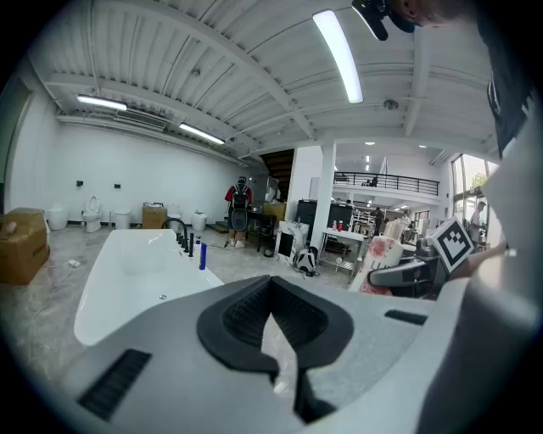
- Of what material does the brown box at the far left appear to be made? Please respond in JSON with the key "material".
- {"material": "cardboard"}
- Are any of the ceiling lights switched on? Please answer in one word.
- Yes
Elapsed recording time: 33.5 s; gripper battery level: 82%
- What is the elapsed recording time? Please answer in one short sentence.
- The elapsed recording time is 33.5 s.
- Estimate how far from the lens the person @ (239, 212) is. [metres] Format: JSON
- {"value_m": 2.74}
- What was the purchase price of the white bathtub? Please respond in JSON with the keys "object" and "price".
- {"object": "white bathtub", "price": "cannot be determined from the photo"}
- Answer this for the image: the spot at pixel (334, 119) closer to the camera than the spot at pixel (241, 139)? Format: JSON
- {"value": true}
